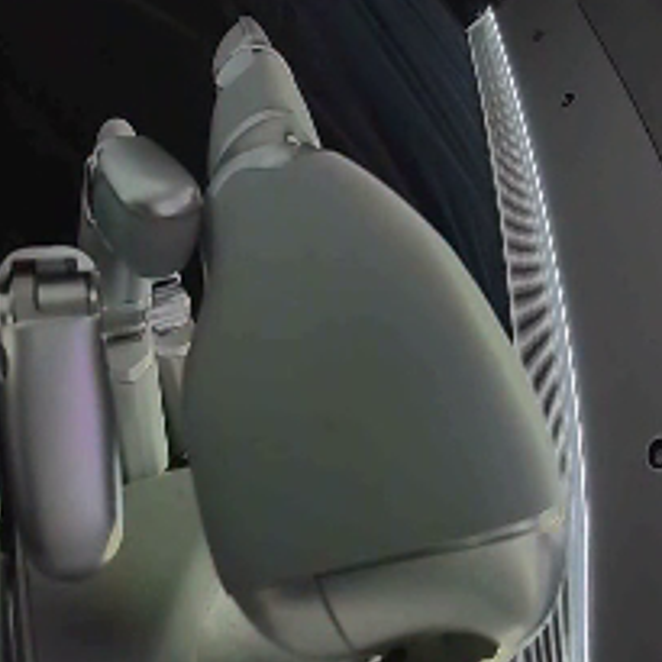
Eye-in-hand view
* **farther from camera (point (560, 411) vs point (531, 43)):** Point (531, 43).
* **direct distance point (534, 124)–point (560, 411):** 1.15 m.
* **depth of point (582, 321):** 1.42 m.
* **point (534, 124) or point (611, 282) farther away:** Point (534, 124).
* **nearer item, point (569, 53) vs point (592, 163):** Point (592, 163).
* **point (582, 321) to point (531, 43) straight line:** 1.44 m.
